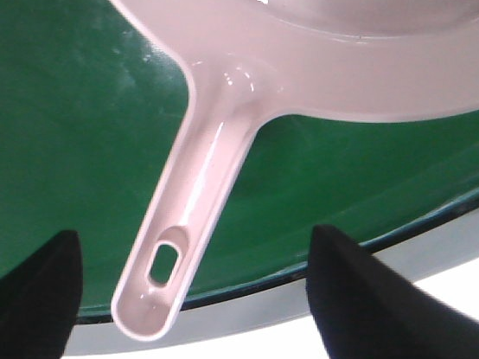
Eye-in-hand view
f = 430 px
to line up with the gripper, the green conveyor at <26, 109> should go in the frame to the right.
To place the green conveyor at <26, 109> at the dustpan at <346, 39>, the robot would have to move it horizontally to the right in the image.
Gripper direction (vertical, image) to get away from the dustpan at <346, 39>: down.
